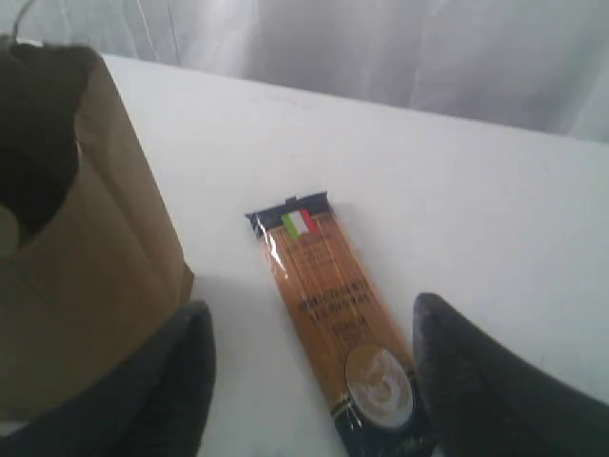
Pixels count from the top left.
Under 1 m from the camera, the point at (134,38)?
yep
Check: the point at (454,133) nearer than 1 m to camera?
yep
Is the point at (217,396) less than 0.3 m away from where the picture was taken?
nope
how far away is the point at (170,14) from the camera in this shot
0.753 m
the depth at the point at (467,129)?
0.627 m
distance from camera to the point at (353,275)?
0.455 m
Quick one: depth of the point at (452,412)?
0.093 m
